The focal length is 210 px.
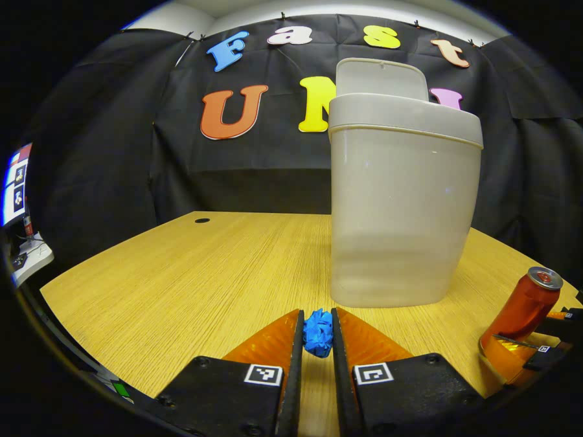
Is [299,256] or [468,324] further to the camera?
[299,256]

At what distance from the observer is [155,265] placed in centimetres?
34.3

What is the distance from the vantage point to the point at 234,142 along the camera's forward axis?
0.733 m

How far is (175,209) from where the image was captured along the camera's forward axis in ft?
2.727

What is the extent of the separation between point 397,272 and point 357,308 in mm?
80

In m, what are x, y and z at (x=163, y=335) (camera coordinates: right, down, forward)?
(-0.162, 0.153, 0.175)

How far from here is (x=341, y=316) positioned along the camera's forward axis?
0.412 ft

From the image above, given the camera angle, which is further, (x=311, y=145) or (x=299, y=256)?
(x=311, y=145)

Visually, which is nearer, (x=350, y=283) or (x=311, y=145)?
(x=350, y=283)

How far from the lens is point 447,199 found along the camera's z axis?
17.5cm

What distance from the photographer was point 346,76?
0.298 m

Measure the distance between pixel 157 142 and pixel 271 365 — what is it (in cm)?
99.8

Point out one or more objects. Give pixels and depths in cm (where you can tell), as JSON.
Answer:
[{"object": "pale wood-grain desktop", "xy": [178, 280], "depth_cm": 30.0}, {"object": "blue crumpled paper", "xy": [319, 333], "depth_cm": 11.0}, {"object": "lit monitor", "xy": [14, 190]}, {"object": "beige garbage bin", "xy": [401, 202], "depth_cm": 18.8}]

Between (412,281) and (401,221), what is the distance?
0.096 meters

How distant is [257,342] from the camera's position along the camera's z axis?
0.307ft

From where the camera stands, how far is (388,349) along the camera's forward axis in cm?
7.6

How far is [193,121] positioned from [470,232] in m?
1.167

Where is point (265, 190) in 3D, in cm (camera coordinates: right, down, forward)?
(-9.4, -11.7, 74.3)
